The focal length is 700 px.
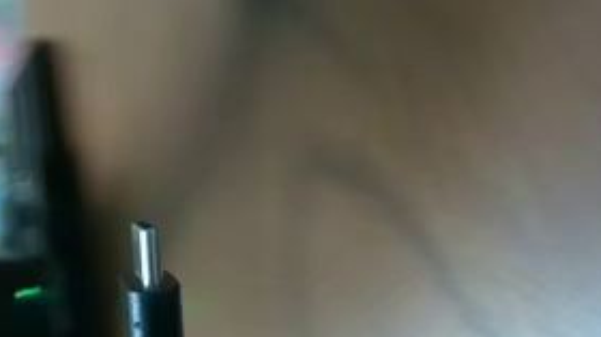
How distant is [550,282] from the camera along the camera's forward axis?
18.9cm

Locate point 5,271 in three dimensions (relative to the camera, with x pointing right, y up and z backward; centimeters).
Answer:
(-15.8, -5.5, -35.2)

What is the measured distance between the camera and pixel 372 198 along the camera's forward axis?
238 mm

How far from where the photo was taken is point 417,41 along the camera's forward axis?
9.34 inches

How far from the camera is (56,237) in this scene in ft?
1.235

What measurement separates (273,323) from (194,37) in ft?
0.498

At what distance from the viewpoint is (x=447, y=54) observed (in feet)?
0.747

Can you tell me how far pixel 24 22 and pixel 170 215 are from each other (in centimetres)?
31.2

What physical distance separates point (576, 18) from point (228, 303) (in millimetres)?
157

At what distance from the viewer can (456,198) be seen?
0.215 m

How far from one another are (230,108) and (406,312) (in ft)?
0.426

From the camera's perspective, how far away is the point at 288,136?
0.275 m

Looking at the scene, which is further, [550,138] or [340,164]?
[340,164]

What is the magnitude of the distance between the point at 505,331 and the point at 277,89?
0.134 m

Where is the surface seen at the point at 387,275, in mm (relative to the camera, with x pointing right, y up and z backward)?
(26, -34, -227)

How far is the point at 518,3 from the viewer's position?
8.41 inches

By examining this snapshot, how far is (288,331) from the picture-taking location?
253 mm

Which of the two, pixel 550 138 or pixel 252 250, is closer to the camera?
pixel 550 138

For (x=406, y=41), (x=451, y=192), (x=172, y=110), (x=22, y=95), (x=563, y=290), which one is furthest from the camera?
(x=22, y=95)

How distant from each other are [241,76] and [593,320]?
0.574 ft

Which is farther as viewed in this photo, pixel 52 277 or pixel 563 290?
pixel 52 277

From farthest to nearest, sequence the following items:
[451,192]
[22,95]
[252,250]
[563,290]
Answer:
1. [22,95]
2. [252,250]
3. [451,192]
4. [563,290]

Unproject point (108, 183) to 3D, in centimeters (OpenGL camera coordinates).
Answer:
(-10.8, -0.8, -38.4)
